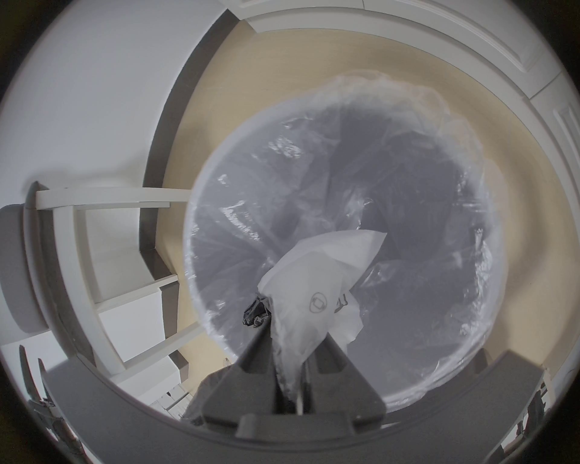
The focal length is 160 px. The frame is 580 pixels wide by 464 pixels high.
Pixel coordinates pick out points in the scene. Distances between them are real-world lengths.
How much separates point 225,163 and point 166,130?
0.68 metres

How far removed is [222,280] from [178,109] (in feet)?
2.39

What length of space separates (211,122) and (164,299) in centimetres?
75.3

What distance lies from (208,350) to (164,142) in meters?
1.01

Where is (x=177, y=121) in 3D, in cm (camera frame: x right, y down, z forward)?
(-46.4, -46.2, 47.0)

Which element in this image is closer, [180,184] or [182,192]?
[182,192]

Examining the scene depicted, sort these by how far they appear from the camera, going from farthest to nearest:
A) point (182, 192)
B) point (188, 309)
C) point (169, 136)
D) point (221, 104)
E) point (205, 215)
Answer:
point (188, 309)
point (169, 136)
point (221, 104)
point (182, 192)
point (205, 215)

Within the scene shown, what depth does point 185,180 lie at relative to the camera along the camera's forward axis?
0.49 m

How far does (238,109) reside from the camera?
1.176 feet

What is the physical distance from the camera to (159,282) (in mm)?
520

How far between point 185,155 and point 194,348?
104.9cm

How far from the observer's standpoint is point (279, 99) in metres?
0.31

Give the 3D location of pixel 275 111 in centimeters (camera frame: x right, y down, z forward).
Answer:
(-0.8, -7.0, 7.6)

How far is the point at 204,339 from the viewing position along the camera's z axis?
24.94 inches

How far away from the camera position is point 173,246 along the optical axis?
0.59 metres

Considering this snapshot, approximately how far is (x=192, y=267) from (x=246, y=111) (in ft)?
1.39

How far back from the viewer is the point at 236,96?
1.165 ft

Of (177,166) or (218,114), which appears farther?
(177,166)

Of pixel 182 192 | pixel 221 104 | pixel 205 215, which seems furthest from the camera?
pixel 221 104

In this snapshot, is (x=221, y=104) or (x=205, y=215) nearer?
(x=205, y=215)

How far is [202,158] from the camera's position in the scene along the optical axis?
17.33 inches

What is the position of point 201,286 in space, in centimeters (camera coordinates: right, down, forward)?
(-8.2, 5.0, 12.9)

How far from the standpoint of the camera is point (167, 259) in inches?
24.75
